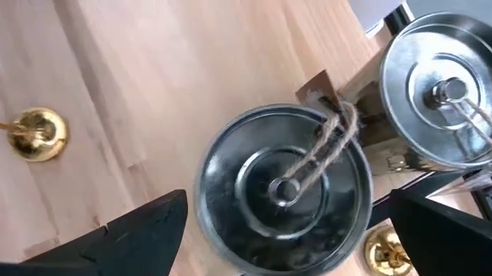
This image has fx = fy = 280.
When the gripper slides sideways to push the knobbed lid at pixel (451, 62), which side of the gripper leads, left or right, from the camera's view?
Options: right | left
right
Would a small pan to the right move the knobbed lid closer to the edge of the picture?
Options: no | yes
no
